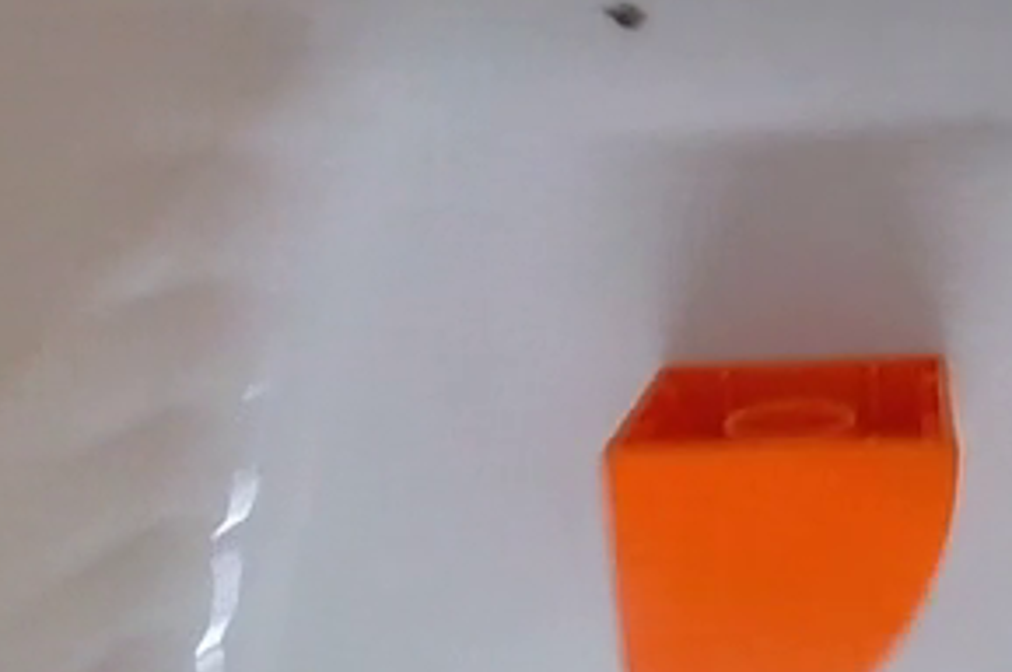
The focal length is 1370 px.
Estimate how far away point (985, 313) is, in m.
0.144
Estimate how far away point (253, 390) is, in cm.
15.6
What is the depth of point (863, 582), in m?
0.119
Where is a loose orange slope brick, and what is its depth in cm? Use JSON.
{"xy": [782, 551], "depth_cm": 11.9}
